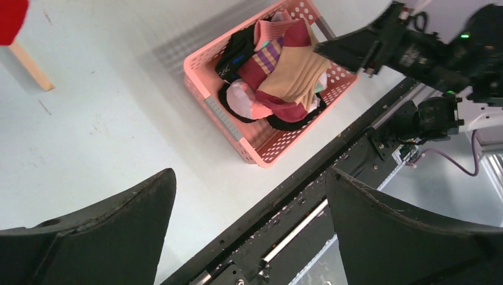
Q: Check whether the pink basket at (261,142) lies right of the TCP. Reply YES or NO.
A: YES
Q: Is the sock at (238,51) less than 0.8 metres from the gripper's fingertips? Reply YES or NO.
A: YES
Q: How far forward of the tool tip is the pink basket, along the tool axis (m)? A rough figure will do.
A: 0.23
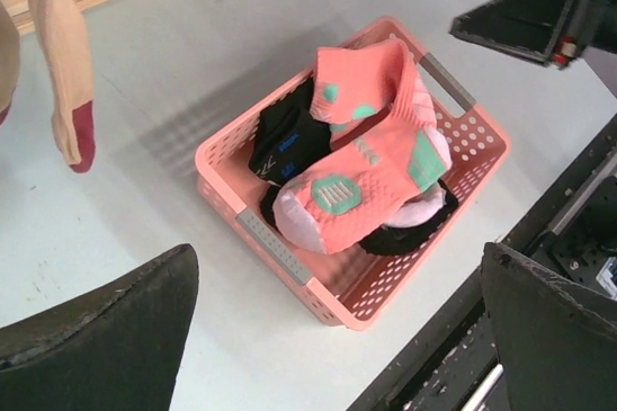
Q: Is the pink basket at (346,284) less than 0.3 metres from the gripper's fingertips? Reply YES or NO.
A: NO
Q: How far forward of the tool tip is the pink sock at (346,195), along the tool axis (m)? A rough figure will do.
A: 0.21
